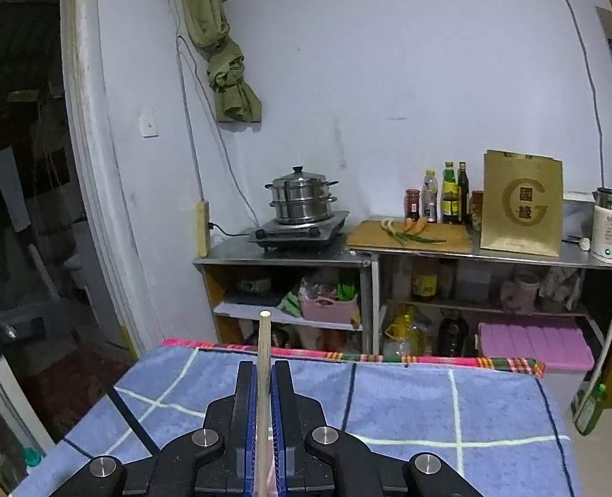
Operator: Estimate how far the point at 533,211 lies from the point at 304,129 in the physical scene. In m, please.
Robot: 1.075 m.
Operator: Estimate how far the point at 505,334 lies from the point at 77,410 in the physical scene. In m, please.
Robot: 2.094 m.
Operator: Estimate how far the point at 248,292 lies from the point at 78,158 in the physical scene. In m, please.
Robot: 0.934 m.
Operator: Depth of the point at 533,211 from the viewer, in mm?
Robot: 860 mm.
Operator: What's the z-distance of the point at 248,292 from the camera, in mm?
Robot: 1455 mm.
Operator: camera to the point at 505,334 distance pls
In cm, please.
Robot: 114.4 cm.
